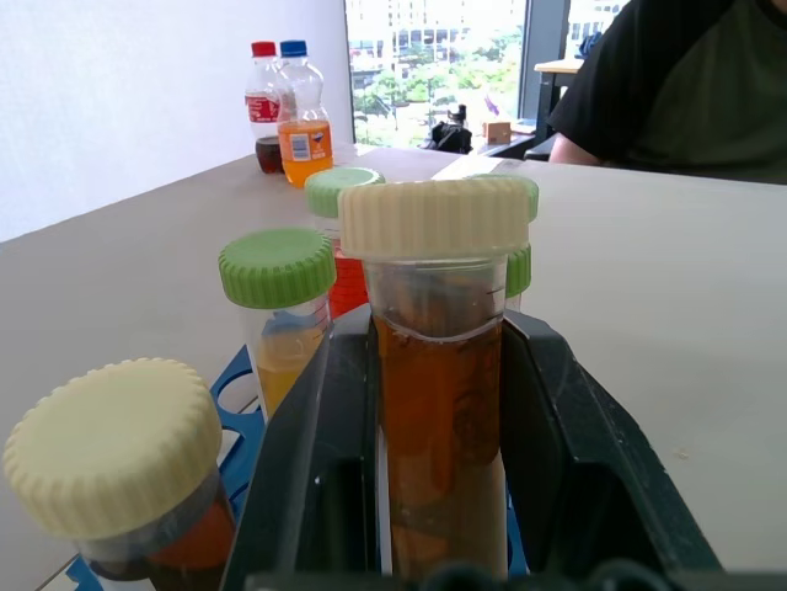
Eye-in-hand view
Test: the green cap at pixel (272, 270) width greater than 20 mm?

yes

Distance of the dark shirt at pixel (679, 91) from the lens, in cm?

74.8 cm

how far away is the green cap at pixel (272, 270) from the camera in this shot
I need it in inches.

5.6 in

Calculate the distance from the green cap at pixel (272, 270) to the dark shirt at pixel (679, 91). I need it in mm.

837 mm

